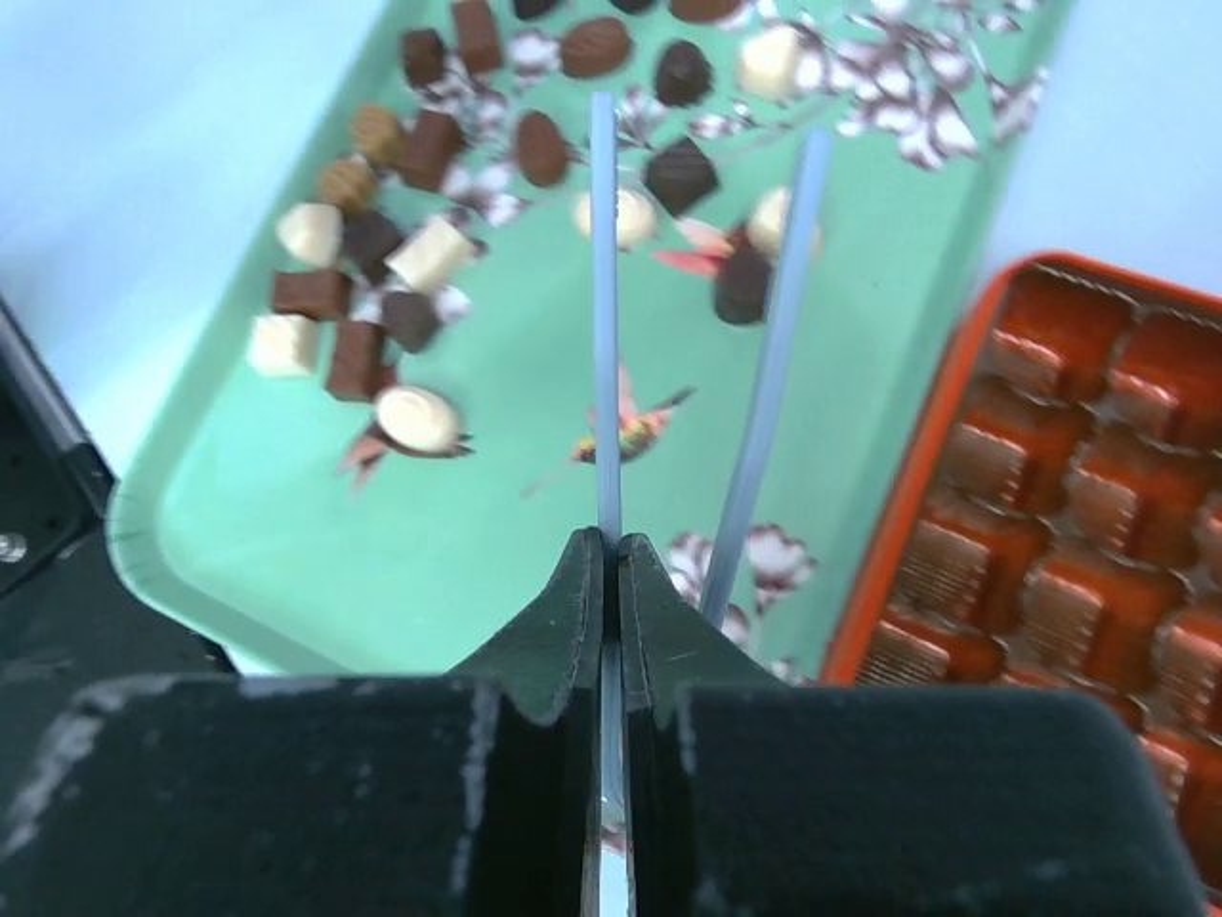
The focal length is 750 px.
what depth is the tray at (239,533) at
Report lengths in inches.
Roughly 13.1 in.
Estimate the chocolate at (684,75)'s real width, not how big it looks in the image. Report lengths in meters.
Around 0.026 m, I'd say.
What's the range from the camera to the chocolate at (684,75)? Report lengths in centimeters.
Somewhere near 33.9 cm.
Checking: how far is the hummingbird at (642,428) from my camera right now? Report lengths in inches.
Depth: 12.5 in.
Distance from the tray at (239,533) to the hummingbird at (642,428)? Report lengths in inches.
I'd say 7.4 in.
